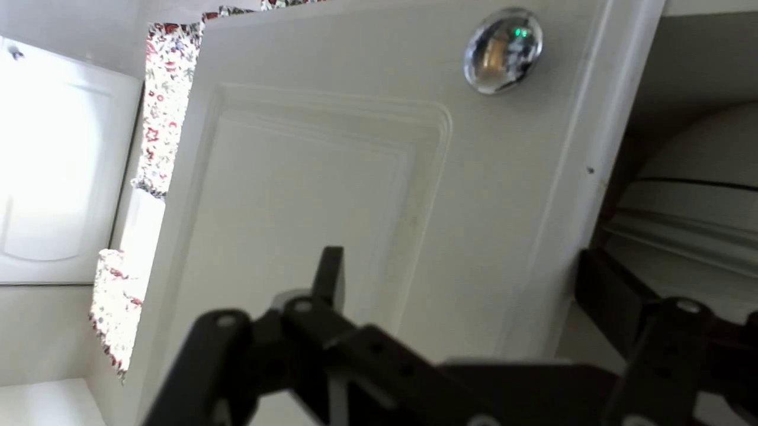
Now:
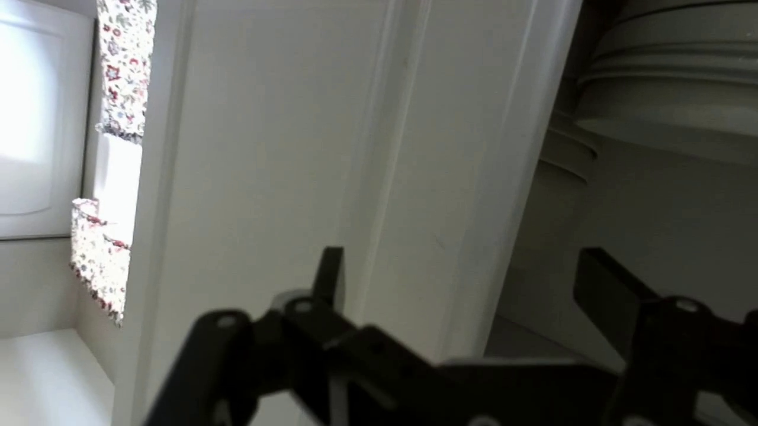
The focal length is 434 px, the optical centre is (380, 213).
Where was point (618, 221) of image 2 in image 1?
hidden
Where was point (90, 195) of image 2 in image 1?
[117, 247]
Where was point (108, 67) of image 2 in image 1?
[148, 129]
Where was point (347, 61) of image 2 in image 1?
[353, 207]
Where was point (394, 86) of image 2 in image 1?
[398, 246]
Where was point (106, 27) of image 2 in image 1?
[151, 93]
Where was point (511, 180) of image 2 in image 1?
hidden
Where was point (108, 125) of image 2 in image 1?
[142, 182]
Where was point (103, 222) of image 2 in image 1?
[125, 276]
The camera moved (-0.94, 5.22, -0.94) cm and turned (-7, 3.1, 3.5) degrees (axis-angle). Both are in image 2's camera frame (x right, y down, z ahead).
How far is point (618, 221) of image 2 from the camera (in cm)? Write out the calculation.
Match in image 1: hidden, so can't triangulate
Depth by eye ~ 39.9 cm
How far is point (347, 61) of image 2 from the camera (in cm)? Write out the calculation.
Match in image 1: (353, 207)
Lens distortion: small
With the camera's turn undone = (353, 207) rotated by (7, -3.1, -3.5) degrees = (327, 156)
Disparity in y = 156 - 61 = 95 px
Pixels from centre = 156 - 213 = -57 px
Depth = (focal length * move down - pixels from centre * move ahead) / disparity = (434 * 5.22 - (-57) * (-0.94)) / 95 = (2265.48 - 53.58) / 95 = 2211.9 / 95 = 23.3 cm
